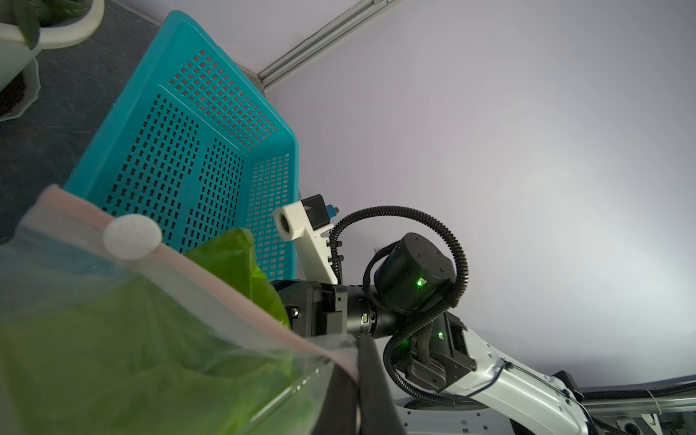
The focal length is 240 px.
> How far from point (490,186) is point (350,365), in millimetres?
631 mm
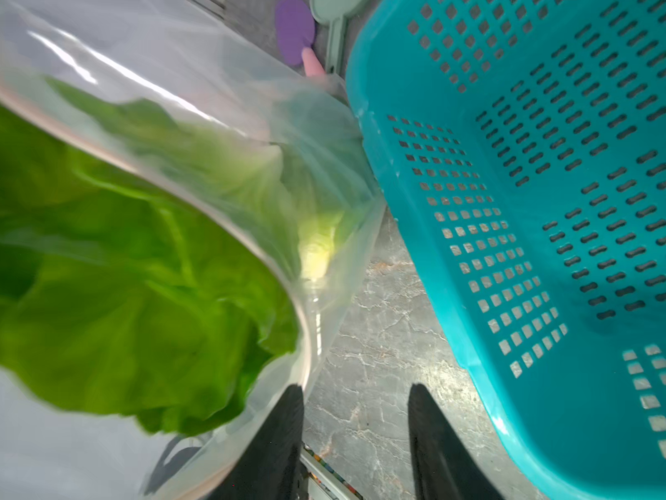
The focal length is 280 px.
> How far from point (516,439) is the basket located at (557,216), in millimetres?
144 mm
